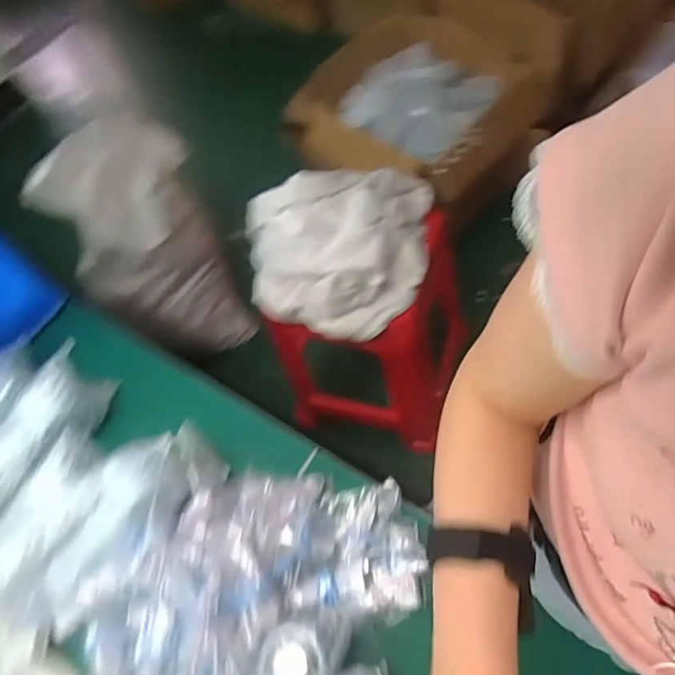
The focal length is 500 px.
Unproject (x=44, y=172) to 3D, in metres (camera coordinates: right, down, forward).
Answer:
(-0.612, -0.346, 1.182)

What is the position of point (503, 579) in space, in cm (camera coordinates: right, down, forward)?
(9.5, 13.8, 27.0)

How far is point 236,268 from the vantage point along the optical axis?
140.0cm

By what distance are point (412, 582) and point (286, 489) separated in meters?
0.15

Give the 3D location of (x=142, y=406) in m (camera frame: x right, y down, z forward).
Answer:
(-0.238, 0.087, 0.653)

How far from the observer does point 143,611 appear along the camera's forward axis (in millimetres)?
474

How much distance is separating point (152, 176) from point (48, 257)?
1.20 m

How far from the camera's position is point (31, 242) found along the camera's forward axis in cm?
216.8

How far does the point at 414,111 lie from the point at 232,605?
145.3 cm

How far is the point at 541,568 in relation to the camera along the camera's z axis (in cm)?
42.1

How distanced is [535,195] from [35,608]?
54.2 cm

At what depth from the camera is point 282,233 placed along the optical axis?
0.86 meters

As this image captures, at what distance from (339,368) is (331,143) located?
0.79 meters

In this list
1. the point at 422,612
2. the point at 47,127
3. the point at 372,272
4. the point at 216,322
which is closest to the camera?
the point at 422,612

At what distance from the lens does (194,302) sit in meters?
1.41

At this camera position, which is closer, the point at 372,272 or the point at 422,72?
the point at 372,272

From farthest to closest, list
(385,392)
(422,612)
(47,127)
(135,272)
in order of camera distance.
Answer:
(47,127) > (135,272) > (385,392) > (422,612)

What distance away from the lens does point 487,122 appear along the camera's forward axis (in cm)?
139.4

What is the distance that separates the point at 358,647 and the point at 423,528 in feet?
0.40

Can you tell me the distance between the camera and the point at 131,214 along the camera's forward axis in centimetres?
125.2

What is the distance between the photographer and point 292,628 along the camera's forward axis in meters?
0.42

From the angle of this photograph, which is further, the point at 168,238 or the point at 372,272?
the point at 168,238

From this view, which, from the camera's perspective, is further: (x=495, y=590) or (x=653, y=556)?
(x=495, y=590)
